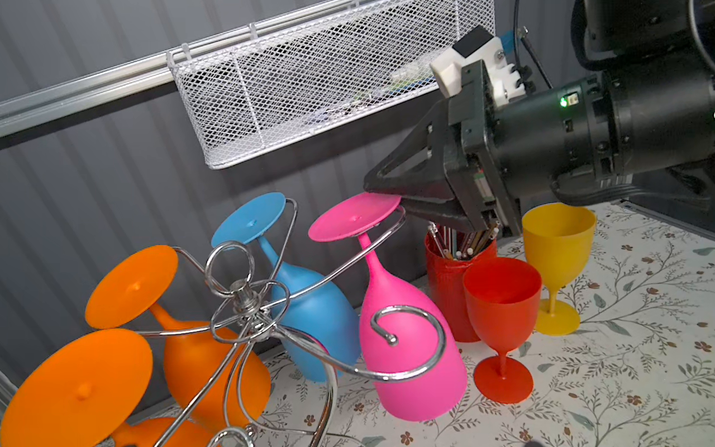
[request] From where this photo was taken, how far away is pixel <669, 211>? Round it.
[reply] 32 in
[request] please estimate depth for the red cup at <444, 286>
Round it.
[reply] 22 in
[request] camera to pixel <639, 160> distance pls
Round it.
[reply] 8 in
